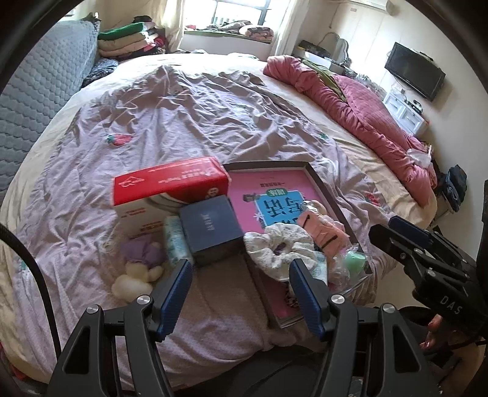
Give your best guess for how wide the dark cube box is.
0.074 meters

